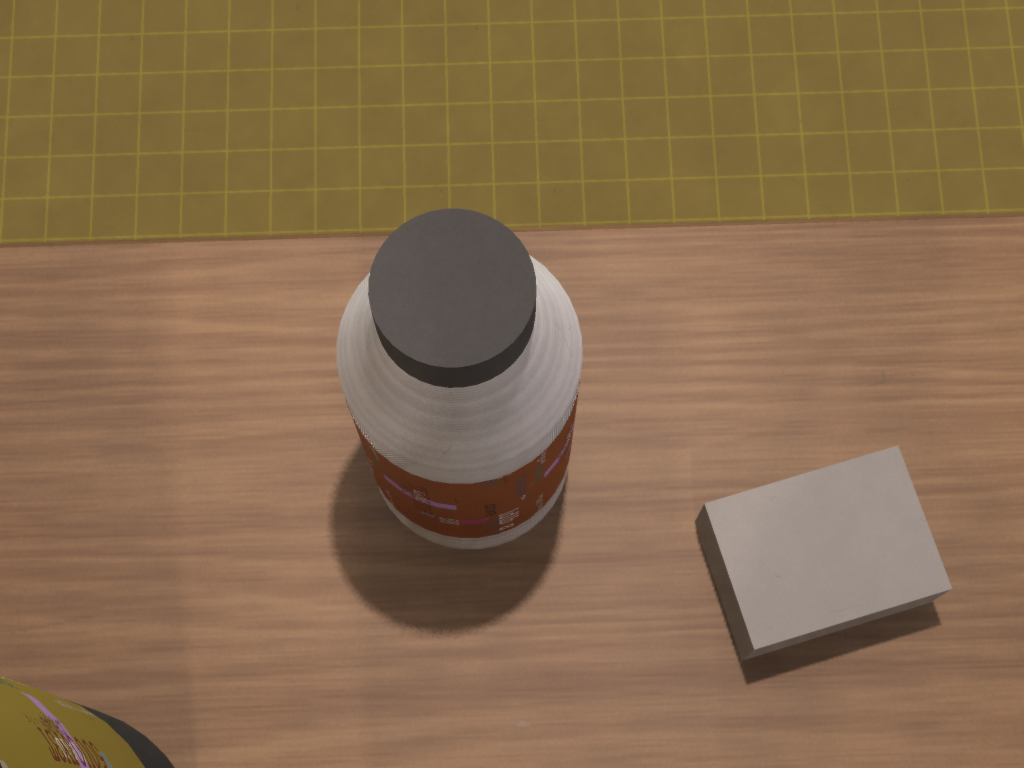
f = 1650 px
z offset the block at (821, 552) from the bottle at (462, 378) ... 0.087 m
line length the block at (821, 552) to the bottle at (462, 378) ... 0.125 m
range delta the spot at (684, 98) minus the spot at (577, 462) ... 0.886 m
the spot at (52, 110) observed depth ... 1.297 m
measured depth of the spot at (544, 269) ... 0.332 m
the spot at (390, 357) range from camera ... 0.303 m
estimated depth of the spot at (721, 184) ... 1.278 m
